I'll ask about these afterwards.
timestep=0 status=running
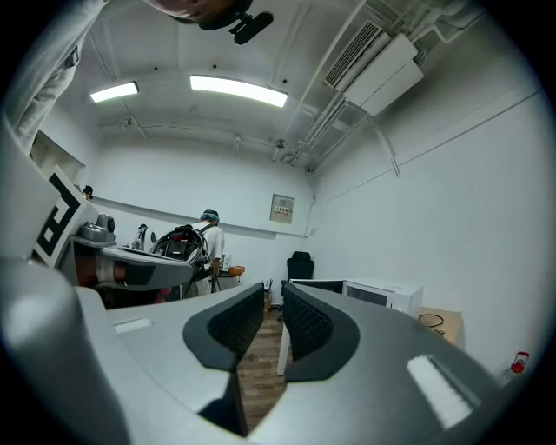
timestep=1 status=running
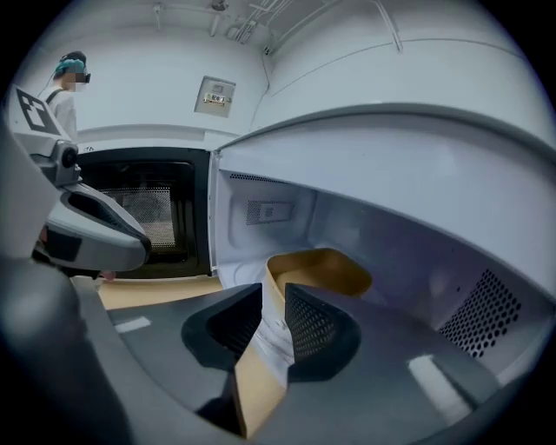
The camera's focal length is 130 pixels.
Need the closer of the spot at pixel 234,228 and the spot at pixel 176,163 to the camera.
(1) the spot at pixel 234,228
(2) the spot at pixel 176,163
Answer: 2
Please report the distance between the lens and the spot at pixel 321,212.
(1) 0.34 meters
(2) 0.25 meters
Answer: 1
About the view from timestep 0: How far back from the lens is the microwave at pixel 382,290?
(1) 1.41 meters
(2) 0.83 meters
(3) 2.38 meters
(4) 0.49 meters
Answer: 4
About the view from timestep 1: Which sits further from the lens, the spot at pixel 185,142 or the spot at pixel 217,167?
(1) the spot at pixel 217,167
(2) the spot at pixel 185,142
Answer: 2
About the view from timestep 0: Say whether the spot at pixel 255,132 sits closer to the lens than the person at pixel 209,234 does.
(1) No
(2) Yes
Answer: 1
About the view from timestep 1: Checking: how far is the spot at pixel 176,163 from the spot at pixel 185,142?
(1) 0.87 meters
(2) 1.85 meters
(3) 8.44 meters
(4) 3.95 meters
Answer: 2
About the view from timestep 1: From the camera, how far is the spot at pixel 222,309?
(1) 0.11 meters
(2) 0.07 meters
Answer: 2
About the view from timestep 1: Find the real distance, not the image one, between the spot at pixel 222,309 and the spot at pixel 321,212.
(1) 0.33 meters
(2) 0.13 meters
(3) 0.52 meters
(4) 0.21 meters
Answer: 1
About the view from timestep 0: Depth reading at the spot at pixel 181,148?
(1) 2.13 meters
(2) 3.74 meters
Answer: 1
